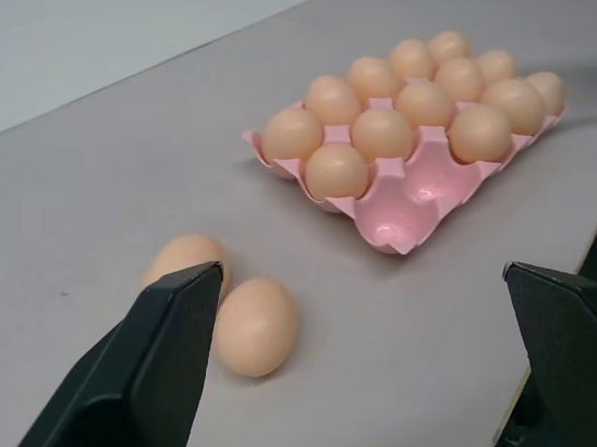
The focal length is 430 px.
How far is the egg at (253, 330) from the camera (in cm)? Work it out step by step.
Real span ≈ 4.3 cm
Edges: (222, 362), (290, 294)
Span in the image = sqrt((290 - 222)^2 + (362 - 294)^2) = 96 px
Distance from the camera = focal length * real span / span in the image = 430 * 4.3 / 96 = 19.3 cm
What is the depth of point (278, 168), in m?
0.268
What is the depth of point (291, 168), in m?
0.258
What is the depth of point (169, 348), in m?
0.071
